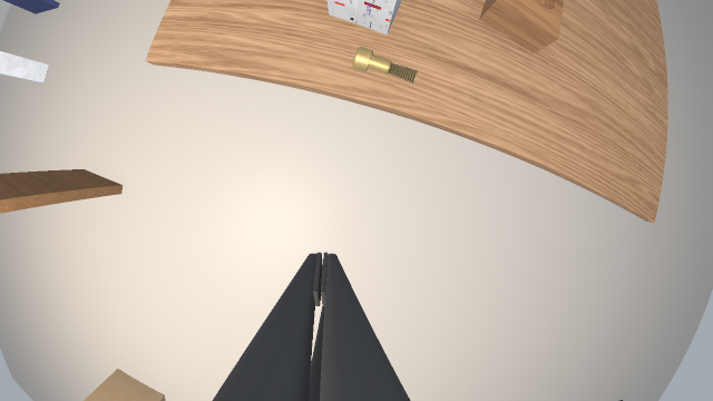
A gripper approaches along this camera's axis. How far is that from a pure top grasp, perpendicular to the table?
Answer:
6°
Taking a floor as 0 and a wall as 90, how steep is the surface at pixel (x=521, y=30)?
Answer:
90°
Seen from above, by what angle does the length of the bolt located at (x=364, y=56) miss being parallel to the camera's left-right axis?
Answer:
18°
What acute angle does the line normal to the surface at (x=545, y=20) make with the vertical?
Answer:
1°
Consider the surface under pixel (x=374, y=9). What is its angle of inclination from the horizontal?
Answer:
90°
